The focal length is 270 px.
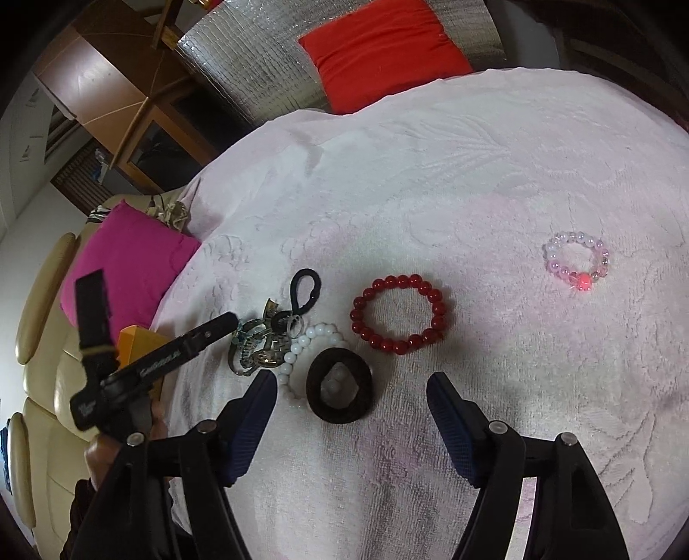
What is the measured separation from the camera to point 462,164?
0.209m

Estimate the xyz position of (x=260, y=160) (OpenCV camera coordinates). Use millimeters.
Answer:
(-189, -305, 485)

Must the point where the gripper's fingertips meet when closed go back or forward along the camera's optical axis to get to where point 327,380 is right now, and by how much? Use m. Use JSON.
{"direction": "forward", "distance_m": 0.046}

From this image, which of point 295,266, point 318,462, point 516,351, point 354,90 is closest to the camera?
point 516,351

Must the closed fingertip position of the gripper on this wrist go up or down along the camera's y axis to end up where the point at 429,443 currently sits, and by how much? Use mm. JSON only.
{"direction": "down", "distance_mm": 40}

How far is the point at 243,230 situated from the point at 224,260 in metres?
0.067

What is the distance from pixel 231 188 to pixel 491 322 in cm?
60.1

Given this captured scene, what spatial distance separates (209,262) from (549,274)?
45.1cm

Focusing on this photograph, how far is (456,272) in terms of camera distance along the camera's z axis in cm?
16.4

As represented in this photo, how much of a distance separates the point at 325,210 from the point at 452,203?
14.5 cm

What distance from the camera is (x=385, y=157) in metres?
0.283

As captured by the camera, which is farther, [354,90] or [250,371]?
[354,90]

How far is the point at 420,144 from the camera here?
10.35 inches

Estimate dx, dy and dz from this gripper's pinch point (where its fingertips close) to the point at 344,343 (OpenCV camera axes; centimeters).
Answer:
(-0.4, -0.9, 5.4)

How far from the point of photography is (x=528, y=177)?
16.4 centimetres

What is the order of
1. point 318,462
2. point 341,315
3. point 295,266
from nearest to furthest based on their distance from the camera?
point 318,462 → point 341,315 → point 295,266

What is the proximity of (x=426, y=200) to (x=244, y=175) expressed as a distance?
18.52 inches

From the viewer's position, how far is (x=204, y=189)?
0.566 meters

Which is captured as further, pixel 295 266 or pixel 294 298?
pixel 295 266

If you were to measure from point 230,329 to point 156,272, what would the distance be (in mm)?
427

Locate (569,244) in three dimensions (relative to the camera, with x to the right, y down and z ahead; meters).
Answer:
(0.147, -0.039, 0.126)

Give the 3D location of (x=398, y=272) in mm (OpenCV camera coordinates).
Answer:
(36, -22, 189)

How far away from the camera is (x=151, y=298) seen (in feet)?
1.582

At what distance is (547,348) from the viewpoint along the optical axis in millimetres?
113

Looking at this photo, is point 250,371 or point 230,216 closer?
point 250,371

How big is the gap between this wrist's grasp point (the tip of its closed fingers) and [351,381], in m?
0.040

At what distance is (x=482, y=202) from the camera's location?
176mm
